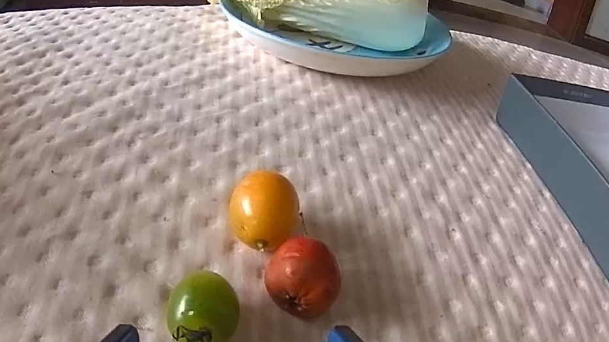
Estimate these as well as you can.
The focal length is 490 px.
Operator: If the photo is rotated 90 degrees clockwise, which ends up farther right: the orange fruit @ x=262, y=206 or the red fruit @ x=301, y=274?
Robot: the orange fruit
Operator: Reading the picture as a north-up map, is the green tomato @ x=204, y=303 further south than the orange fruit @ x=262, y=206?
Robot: yes
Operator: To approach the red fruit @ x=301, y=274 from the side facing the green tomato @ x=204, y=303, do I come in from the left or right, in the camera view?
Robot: left
